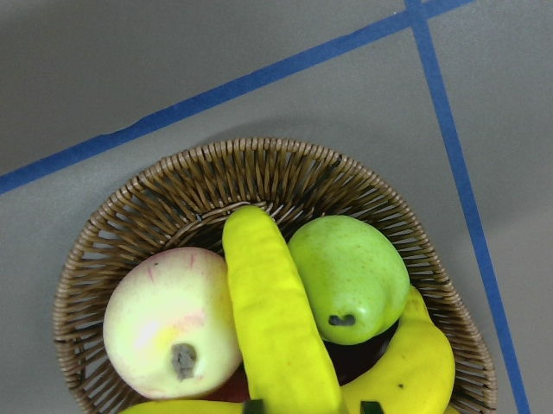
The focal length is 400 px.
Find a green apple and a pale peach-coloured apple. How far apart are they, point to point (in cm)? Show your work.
Green apple: at (354, 275), depth ≈ 20.2 cm
Pale peach-coloured apple: at (171, 344), depth ≈ 19.5 cm
Difference in the image plane ≈ 9.7 cm
Depth difference = 20.2 − 19.5 = 0.7 cm
Straight-line distance = √(difference in the image plane² + depth difference²) = √(9.7² + 0.7²) = 9.7 cm
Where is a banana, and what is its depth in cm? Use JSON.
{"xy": [411, 379], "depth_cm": 19.2}
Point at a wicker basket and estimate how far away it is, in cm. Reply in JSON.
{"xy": [177, 203], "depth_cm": 23.7}
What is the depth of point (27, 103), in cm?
23.4
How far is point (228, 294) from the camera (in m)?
0.21
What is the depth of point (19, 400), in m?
0.28
